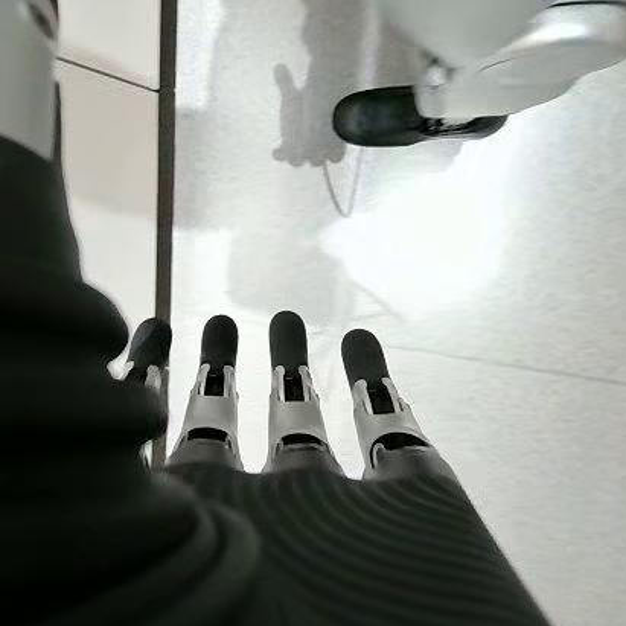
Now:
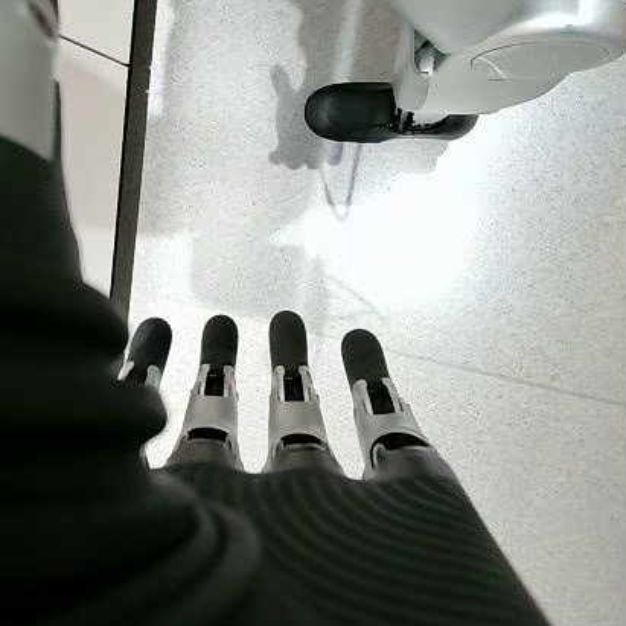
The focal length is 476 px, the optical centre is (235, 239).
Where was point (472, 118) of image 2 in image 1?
[502, 117]
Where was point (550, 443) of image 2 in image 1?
[612, 438]
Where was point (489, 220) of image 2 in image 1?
[530, 214]
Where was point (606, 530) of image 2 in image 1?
out of view
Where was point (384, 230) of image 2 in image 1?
[421, 233]
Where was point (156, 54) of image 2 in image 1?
[179, 76]
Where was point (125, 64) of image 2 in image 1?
[153, 89]
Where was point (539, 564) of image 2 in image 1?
[610, 562]
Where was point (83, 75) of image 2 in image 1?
[116, 106]
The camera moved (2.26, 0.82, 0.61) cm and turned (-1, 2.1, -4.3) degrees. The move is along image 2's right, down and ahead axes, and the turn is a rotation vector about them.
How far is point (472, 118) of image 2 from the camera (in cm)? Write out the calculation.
In image 1: (502, 117)
Lens distortion: too large to triangulate
Depth: about 51.5 cm
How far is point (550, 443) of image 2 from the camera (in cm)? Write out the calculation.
In image 1: (612, 438)
Lens distortion: too large to triangulate
Depth: about 56.6 cm
